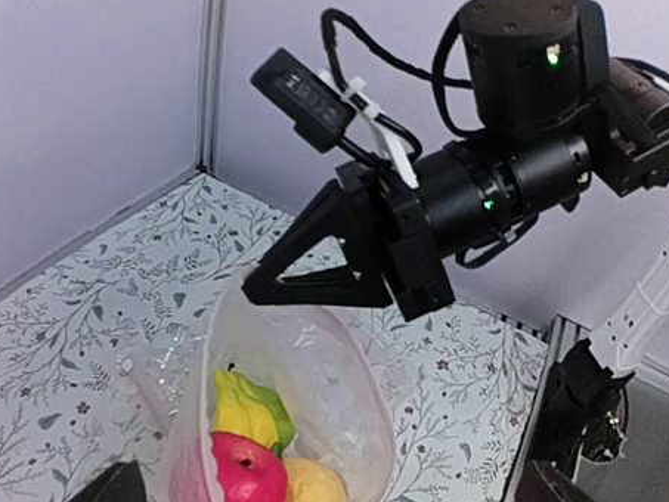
What is the true 3D distance from the spot at (195, 415) to the spot at (266, 316)?

7.7 centimeters

What's the depth of the spot at (195, 415) in this frame?

24.8 centimeters

How far does the camera sit from the spot at (266, 316)?

29.9 centimeters

Along the viewing direction, how far away is the spot at (114, 238)?

76.6 centimeters

